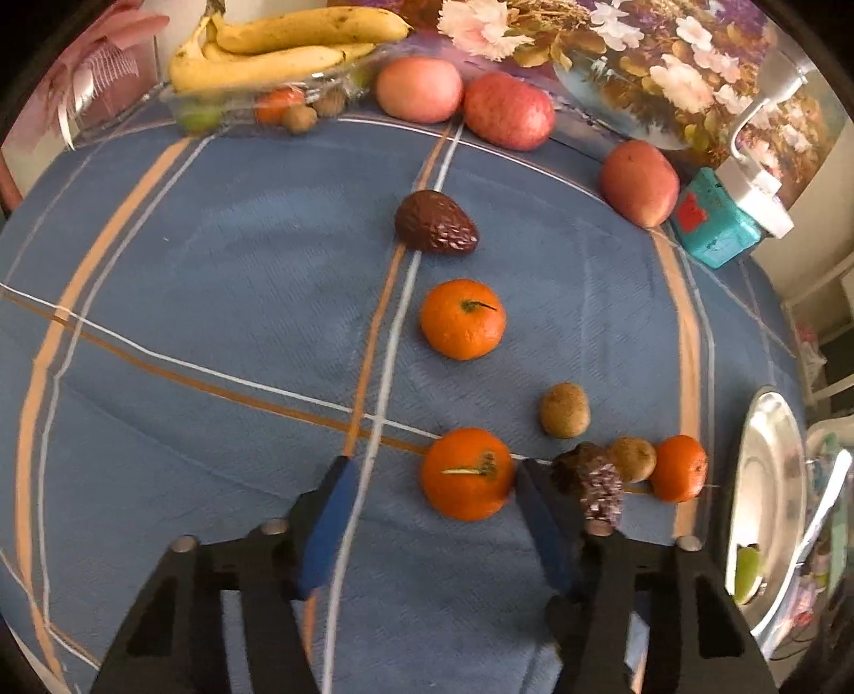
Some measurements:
### To grasp the tangerine at pixel (467, 471), what opening width is needed?
1.3 in

### Tell me the distance from the viewpoint to the tangerine at pixel (467, 471).
4.2 in

